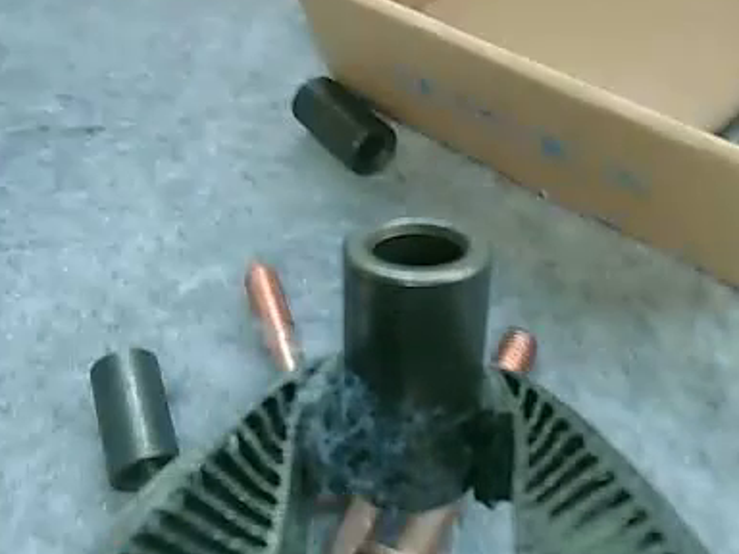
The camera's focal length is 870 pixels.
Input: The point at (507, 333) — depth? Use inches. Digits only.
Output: 8.9
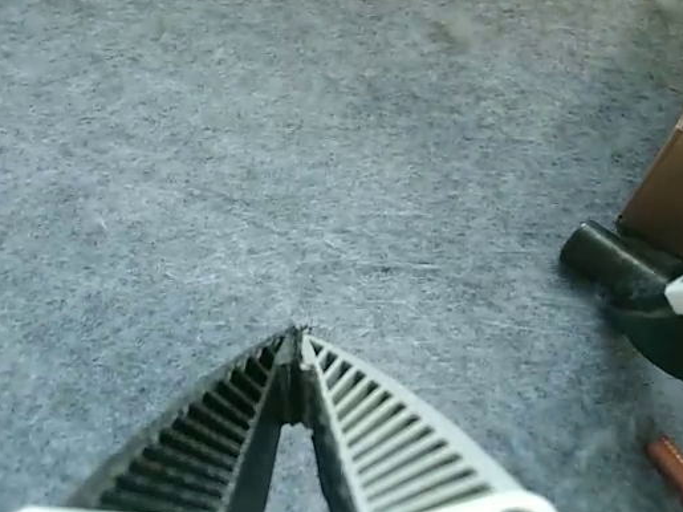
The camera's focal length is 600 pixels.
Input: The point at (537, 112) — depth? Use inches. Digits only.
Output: 10.6
